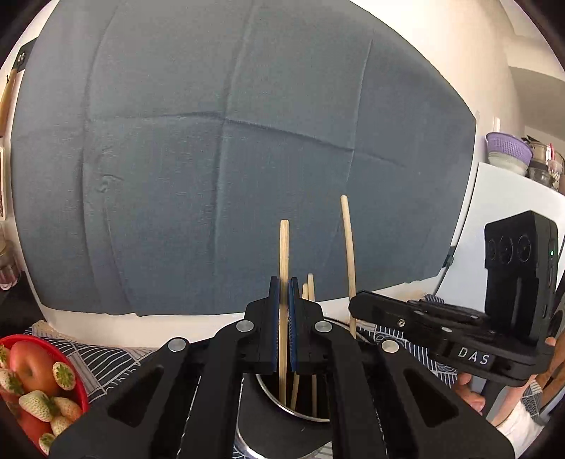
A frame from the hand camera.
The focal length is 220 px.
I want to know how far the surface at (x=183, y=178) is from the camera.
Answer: approx. 24 centimeters
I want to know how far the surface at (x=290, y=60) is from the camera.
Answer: approx. 23 centimeters
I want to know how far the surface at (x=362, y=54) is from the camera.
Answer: approx. 26 centimeters
